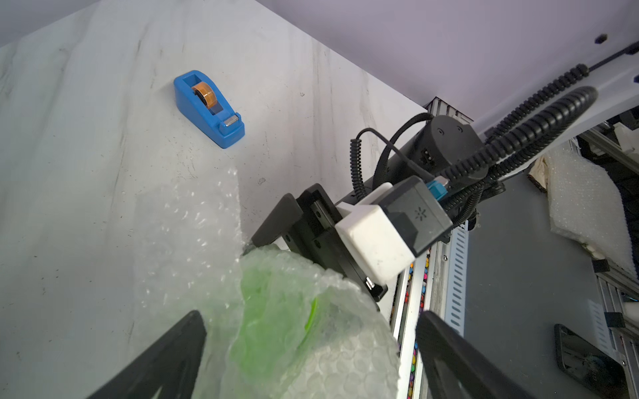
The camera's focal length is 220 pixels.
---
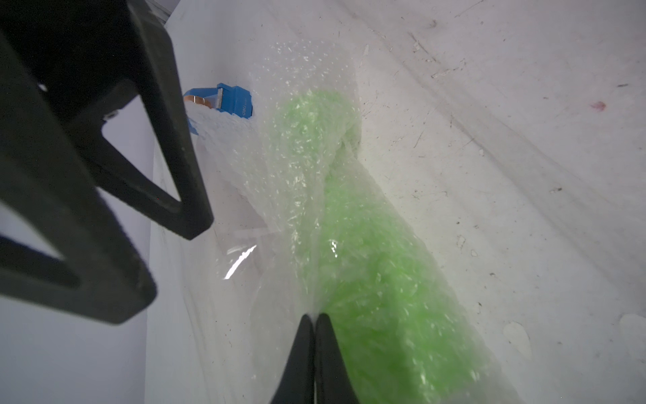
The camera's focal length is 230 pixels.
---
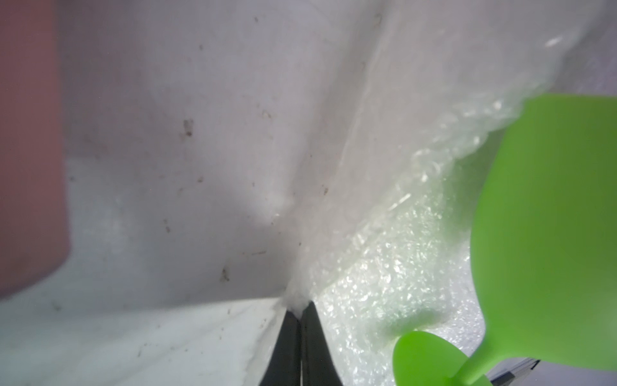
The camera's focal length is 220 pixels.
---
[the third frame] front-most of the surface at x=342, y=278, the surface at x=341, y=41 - the surface at x=341, y=41
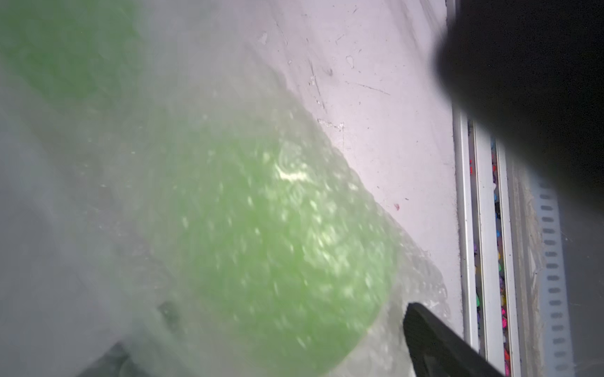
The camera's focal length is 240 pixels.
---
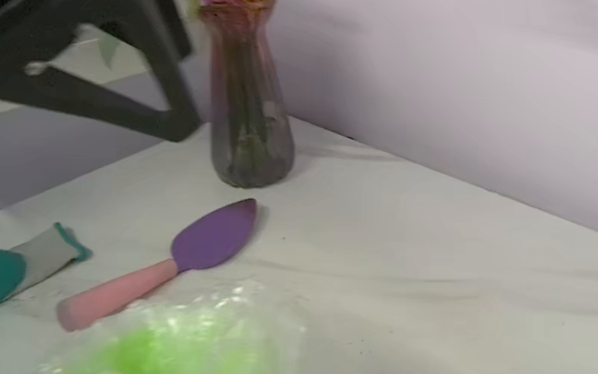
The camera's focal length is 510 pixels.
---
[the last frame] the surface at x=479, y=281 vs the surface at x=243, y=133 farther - the surface at x=243, y=133
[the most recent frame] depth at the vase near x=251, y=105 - 64 cm
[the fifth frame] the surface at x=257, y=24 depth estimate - 60 cm
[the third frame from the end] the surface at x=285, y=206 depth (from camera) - 8 cm
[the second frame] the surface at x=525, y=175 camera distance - 14 cm
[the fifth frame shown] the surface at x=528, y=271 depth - 50 cm
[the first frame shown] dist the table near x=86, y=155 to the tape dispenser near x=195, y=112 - 15 cm
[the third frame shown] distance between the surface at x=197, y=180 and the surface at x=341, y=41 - 6 cm
